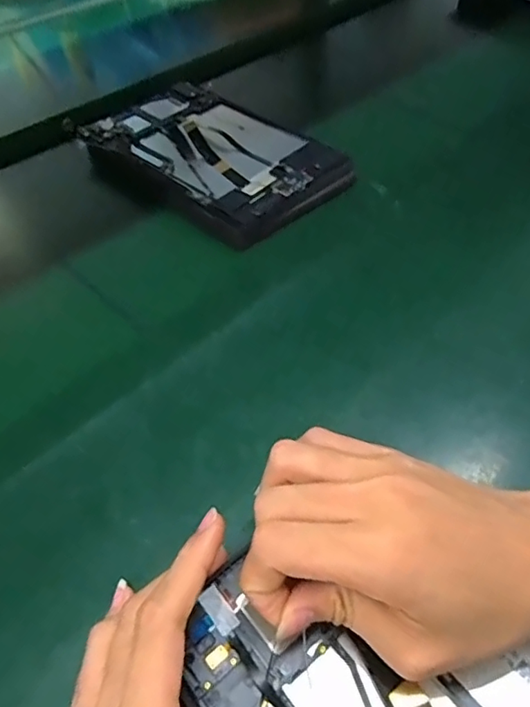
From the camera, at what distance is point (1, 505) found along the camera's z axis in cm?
32.0

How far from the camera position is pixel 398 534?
21.5cm

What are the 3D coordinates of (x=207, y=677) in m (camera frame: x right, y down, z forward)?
(-0.026, 0.146, 0.243)

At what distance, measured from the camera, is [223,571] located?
275 millimetres

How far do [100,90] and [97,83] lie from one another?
1.5 centimetres

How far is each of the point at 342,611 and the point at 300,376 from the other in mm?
185

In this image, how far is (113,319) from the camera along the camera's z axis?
429 mm

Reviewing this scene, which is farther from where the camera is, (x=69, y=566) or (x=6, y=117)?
(x=6, y=117)

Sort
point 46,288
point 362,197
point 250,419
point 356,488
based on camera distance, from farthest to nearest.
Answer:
point 362,197 → point 46,288 → point 250,419 → point 356,488

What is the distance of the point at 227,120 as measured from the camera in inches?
22.42

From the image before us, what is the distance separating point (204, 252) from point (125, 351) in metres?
0.13

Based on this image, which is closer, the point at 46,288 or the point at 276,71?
the point at 46,288

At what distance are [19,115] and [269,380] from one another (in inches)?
44.35

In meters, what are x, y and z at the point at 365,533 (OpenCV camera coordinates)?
(0.040, 0.071, 0.215)

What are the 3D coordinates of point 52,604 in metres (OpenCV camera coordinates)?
(-0.113, 0.134, 0.288)

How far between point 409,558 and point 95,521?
187mm

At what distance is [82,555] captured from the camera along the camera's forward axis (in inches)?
11.94

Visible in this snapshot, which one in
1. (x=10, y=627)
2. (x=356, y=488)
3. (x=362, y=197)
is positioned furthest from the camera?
(x=362, y=197)

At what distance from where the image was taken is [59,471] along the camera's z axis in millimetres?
336

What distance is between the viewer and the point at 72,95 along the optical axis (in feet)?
3.92

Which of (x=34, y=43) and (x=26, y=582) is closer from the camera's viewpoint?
(x=26, y=582)

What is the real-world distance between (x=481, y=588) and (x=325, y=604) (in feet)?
0.21

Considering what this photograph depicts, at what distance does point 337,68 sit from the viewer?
102.8 cm
